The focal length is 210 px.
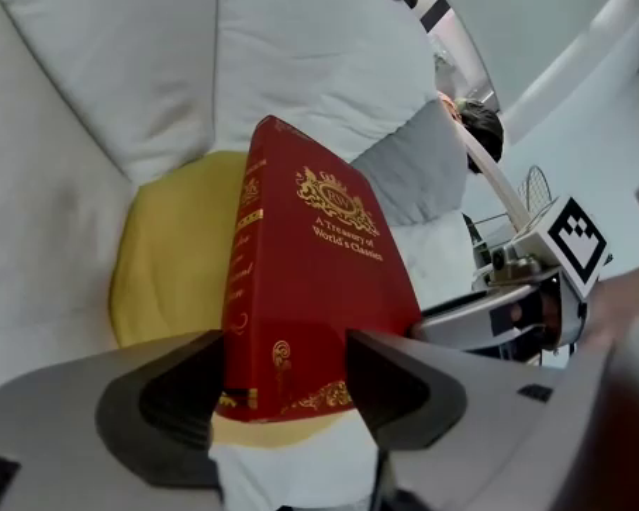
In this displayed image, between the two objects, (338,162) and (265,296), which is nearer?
(265,296)

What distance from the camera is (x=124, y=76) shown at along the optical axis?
9.4 centimetres

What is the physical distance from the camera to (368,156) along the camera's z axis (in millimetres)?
385

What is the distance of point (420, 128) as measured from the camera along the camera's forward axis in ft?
1.200

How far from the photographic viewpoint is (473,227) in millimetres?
2019

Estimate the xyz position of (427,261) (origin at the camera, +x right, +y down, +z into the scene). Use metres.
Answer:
(0.212, 0.014, 0.409)

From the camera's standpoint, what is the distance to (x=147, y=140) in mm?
145

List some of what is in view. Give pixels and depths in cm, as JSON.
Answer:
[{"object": "book", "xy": [314, 285], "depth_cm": 11.5}]

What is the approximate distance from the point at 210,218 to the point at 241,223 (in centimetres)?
9.5

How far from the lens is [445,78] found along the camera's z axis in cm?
101.8

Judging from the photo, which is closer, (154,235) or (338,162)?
(154,235)

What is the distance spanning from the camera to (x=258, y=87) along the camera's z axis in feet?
0.714

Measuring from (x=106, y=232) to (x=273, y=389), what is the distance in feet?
0.519

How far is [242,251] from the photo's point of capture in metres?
0.103

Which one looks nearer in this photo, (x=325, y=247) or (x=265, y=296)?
(x=265, y=296)

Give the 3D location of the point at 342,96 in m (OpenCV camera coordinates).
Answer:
(0.044, -0.246, 0.282)

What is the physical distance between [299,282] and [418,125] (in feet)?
1.389

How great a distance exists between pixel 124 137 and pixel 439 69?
5.324 ft
